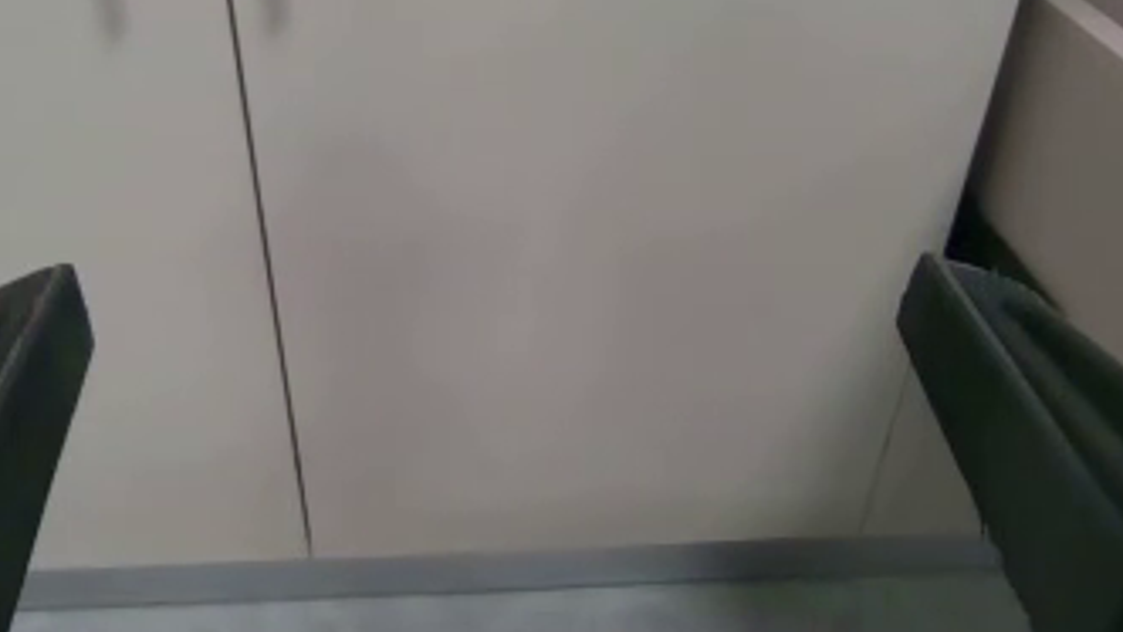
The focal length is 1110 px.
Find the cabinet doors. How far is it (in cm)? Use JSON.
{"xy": [458, 96], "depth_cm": 60.0}
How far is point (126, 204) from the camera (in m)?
0.637
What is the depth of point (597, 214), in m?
0.650
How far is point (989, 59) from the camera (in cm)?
59.5
